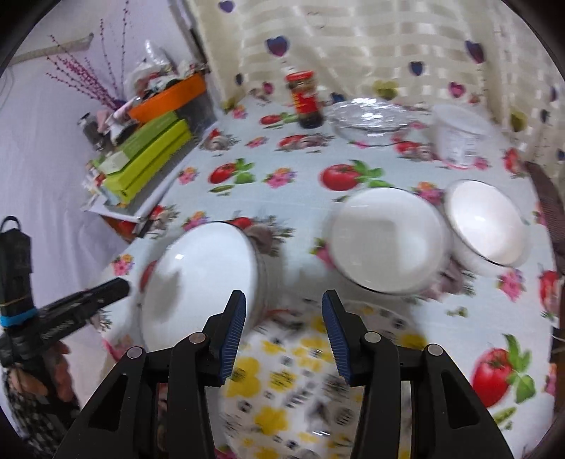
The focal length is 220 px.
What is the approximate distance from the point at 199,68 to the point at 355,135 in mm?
580

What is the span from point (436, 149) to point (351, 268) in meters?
0.313

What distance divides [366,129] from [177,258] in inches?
13.94

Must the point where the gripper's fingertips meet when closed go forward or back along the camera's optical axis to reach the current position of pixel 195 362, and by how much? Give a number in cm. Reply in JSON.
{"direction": "back", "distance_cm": 6.8}

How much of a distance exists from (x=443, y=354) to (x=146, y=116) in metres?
0.851

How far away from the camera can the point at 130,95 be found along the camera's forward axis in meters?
0.499

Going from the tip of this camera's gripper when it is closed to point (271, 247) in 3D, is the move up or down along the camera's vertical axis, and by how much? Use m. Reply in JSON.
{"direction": "up", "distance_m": 0.027}

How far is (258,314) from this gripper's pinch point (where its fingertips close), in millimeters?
60

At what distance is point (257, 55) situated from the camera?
445 mm

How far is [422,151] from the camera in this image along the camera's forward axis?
1.046 feet

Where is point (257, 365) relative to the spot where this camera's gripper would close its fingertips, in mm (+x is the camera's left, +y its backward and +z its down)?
(23, -38, 74)

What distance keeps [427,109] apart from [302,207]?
49.7 centimetres

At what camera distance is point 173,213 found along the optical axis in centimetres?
40.3

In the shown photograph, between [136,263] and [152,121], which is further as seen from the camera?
[152,121]

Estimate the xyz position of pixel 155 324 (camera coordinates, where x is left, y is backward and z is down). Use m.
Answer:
(0.149, -0.211, 0.100)

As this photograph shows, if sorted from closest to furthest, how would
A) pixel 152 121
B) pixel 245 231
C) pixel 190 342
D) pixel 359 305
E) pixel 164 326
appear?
pixel 190 342
pixel 359 305
pixel 164 326
pixel 245 231
pixel 152 121

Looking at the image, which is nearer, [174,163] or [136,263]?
[136,263]

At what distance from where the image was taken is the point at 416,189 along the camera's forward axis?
10.73 inches

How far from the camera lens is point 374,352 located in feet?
0.216

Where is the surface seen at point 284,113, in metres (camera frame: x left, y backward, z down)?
(-0.006, -0.558, -0.367)

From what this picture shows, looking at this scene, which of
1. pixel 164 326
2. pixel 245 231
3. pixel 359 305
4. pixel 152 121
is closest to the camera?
pixel 359 305

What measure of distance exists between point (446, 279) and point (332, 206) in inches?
7.09

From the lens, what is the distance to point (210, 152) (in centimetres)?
50.0

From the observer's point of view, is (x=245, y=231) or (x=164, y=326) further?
(x=245, y=231)

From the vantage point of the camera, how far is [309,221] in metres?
0.290

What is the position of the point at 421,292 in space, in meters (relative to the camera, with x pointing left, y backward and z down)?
(-0.148, -0.191, 0.056)

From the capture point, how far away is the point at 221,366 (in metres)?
0.064
